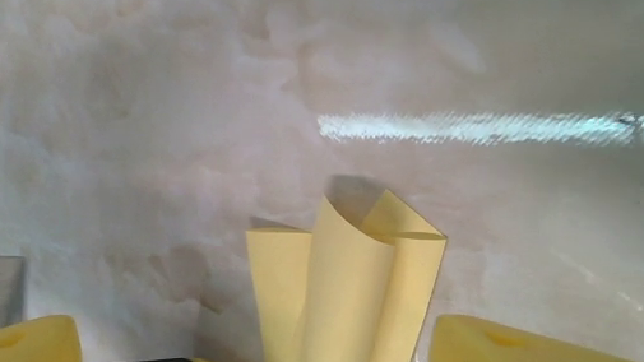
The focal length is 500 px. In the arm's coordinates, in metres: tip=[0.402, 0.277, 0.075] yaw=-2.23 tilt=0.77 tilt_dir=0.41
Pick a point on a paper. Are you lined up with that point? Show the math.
Paper: at (344, 289)
Where the gripper would land if lowered straight down: (407, 250)
Gap right in the image ≈ -0.020 m
Gap up in the image ≈ -0.017 m
Image right, in the arm's axes = (cos(yaw), sin(yaw)) = (cos(-2.23), sin(-2.23)) = (-0.612, -0.790)
Image up, in the arm's axes = (-sin(yaw), cos(yaw)) = (0.790, -0.612)
Move = gap right × image right + gap up × image up = -0.020 × (-0.612, -0.790) + (-0.017) × (0.790, -0.612) = (-0.001, 0.026) m
Target = tip + move = (0.402, 0.277) + (-0.001, 0.026) = (0.401, 0.303) m
Length of the move = √((-0.001)² + 0.026²) = 0.026 m
Lined up (within 0.02 m)? 0.026 ≥ 0.02, so no
